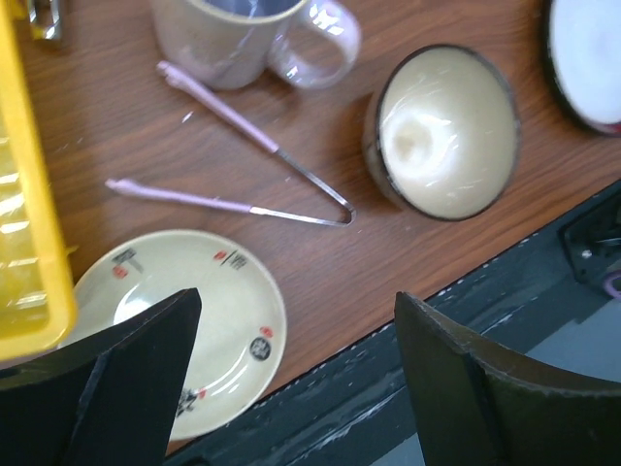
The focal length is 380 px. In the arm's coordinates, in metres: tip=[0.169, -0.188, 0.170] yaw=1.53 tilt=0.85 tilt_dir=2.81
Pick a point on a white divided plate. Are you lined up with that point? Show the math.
White divided plate: pixel (238, 351)
Where the gripper would land if lowered straight down: (245, 261)
Offset right in the image ~ -0.003 m
Offset up in the image ~ -0.071 m
Image right, in the arm's axes = (cos(yaw), sin(yaw)) = (cos(1.53), sin(1.53)) = (0.041, 0.999)
Image up, in the arm's axes = (-sin(yaw), cos(yaw)) = (-0.999, 0.041)
Move = offset right * image right + offset up * image up = -0.003 * (0.041, 0.999) + (-0.071) * (-0.999, 0.041) = (0.071, -0.006) m
Target = tip + move = (0.169, -0.188) + (0.071, -0.006) = (0.240, -0.194) m
Length of the move = sqrt(0.071**2 + (-0.006)**2) = 0.071 m
Lined up (within 0.02 m)? 0.071 >= 0.02, so no
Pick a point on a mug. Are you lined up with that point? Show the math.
Mug: pixel (225, 41)
Where the gripper would land if lowered straight down: (245, 261)
Offset right in the image ~ -0.020 m
Offset up in the image ~ 0.125 m
Image right, in the arm's axes = (cos(yaw), sin(yaw)) = (cos(1.53), sin(1.53)) = (0.041, 0.999)
Image up, in the arm's axes = (-sin(yaw), cos(yaw)) = (-0.999, 0.041)
Move = offset right * image right + offset up * image up = -0.020 * (0.041, 0.999) + 0.125 * (-0.999, 0.041) = (-0.126, -0.015) m
Target = tip + move = (0.169, -0.188) + (-0.126, -0.015) = (0.043, -0.203) m
Length of the move = sqrt((-0.126)**2 + (-0.015)**2) = 0.127 m
Lined up (within 0.02 m)? 0.127 >= 0.02, so no
